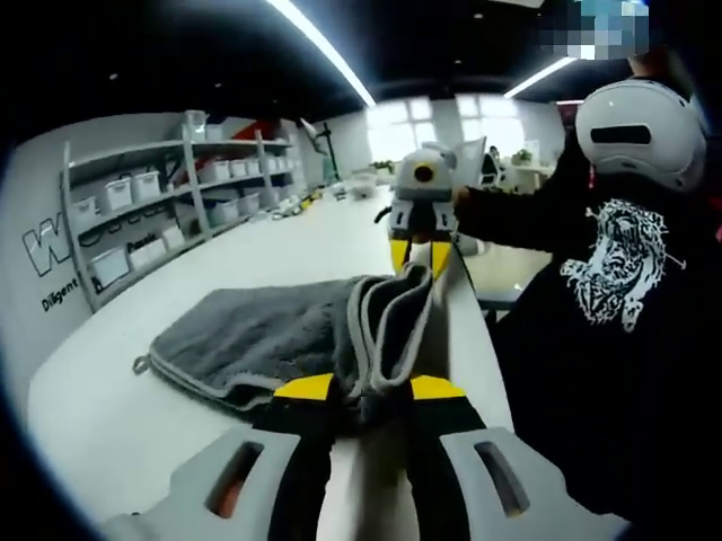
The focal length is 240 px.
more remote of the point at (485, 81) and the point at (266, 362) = The point at (485, 81).
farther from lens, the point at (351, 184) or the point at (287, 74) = The point at (287, 74).
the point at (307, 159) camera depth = 16 ft.
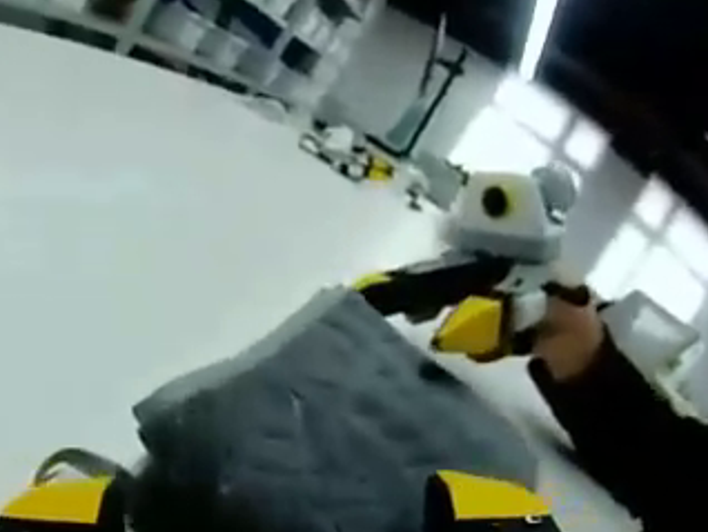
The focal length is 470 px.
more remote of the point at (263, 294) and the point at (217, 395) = The point at (263, 294).
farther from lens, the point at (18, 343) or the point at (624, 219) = The point at (624, 219).
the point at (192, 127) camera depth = 2 ft.
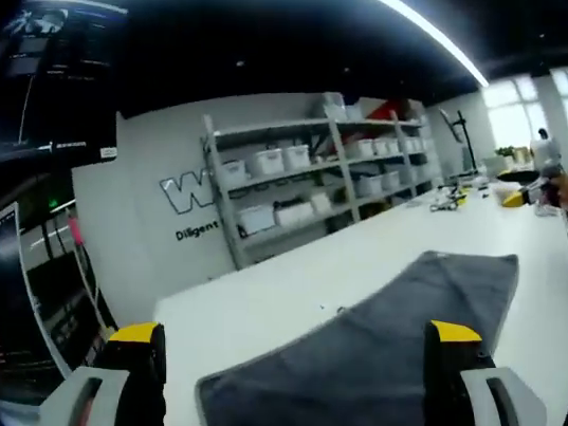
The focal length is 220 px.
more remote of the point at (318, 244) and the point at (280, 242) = The point at (280, 242).
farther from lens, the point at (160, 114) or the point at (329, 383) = The point at (160, 114).
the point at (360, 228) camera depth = 4 ft.
